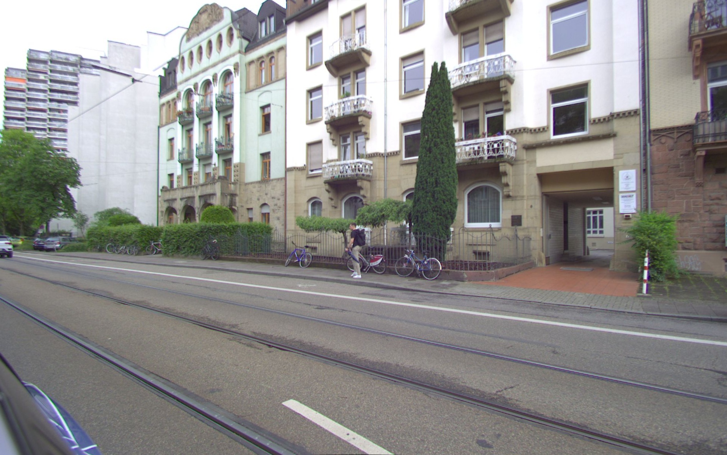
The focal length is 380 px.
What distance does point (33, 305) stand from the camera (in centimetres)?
808

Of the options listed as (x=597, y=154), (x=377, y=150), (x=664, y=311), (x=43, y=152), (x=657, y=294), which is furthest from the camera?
(x=43, y=152)

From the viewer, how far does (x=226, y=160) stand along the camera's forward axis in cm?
3035

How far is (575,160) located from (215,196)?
918 inches

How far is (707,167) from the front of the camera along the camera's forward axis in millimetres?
12770

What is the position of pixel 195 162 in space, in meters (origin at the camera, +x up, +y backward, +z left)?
(5.36, -32.97, 14.13)

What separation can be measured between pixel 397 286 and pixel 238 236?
14505 mm

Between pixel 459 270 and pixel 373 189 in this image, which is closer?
pixel 459 270

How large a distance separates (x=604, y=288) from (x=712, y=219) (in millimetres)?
6166

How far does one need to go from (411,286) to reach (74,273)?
43.8 feet

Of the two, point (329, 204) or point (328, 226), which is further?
point (329, 204)

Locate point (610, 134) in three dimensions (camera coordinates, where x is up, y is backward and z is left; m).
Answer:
(3.34, -14.14, -9.44)

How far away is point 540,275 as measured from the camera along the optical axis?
12.7m

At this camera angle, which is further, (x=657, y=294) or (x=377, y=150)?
(x=377, y=150)

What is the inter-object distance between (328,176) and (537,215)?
11.4 metres

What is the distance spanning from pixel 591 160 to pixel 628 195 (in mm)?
1811

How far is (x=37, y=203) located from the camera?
41.4 m

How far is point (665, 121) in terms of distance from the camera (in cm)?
1351

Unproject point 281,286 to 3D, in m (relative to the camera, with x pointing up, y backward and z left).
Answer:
(-1.78, -11.51, 2.33)

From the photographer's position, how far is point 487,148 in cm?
1602

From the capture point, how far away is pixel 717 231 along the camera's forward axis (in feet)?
41.2

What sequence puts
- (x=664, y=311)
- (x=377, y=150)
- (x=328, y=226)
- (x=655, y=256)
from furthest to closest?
1. (x=377, y=150)
2. (x=328, y=226)
3. (x=655, y=256)
4. (x=664, y=311)

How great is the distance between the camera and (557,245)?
1913 centimetres
